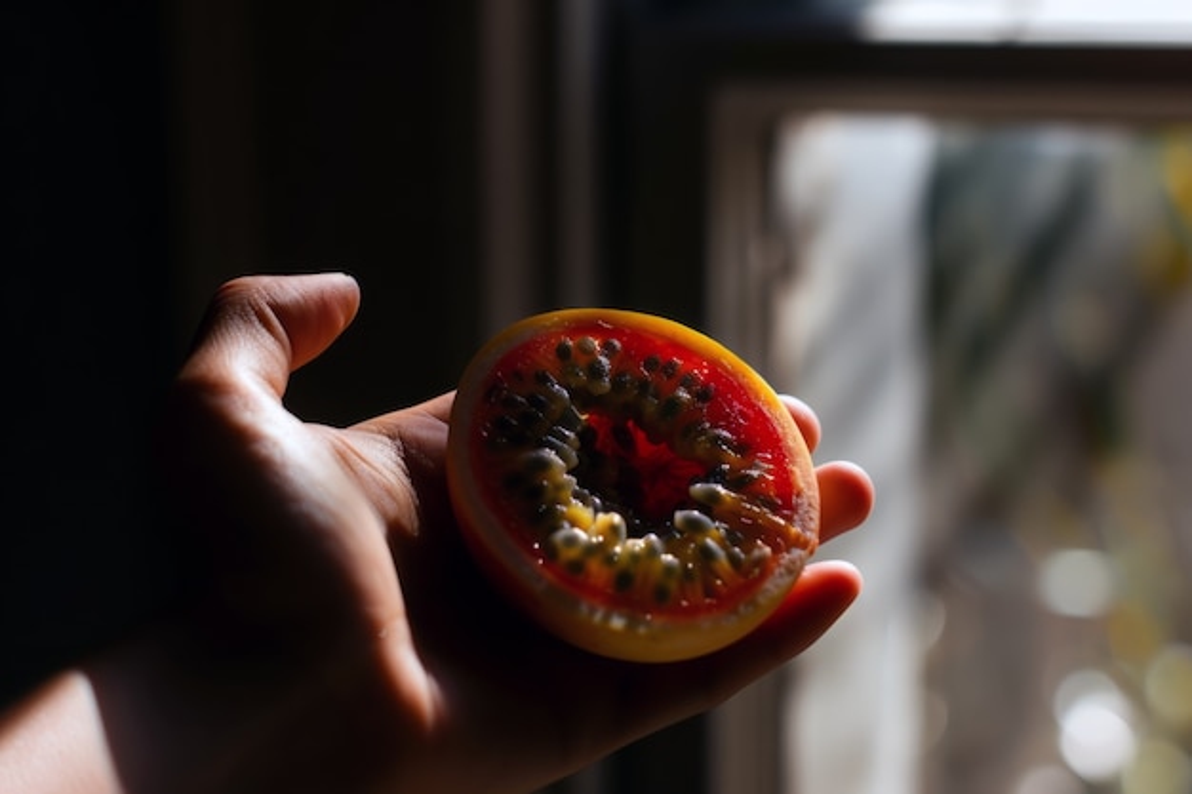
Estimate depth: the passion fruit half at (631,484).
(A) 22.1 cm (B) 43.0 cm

(B) 43.0 cm

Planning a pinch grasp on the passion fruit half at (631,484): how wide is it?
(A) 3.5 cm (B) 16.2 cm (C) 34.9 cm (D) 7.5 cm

(D) 7.5 cm

